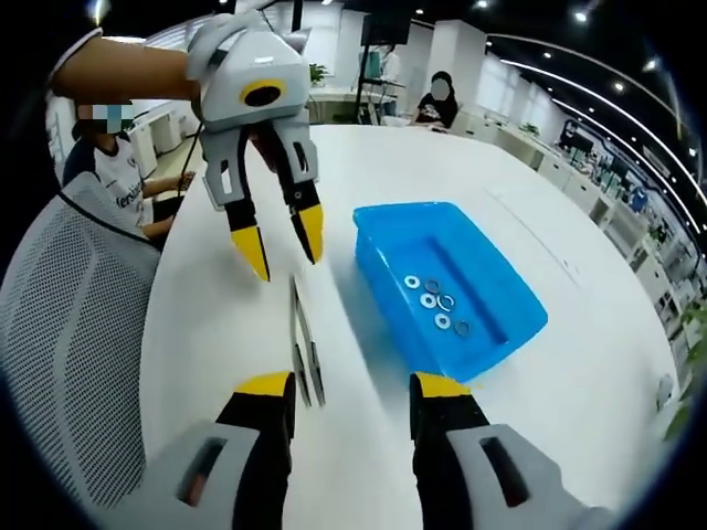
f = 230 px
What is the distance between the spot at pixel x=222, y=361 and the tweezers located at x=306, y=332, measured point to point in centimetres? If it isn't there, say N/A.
7.3

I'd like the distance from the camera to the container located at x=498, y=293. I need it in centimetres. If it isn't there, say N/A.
19.1

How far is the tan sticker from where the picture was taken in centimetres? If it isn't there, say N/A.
N/A

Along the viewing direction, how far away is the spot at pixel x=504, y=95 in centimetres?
307.2

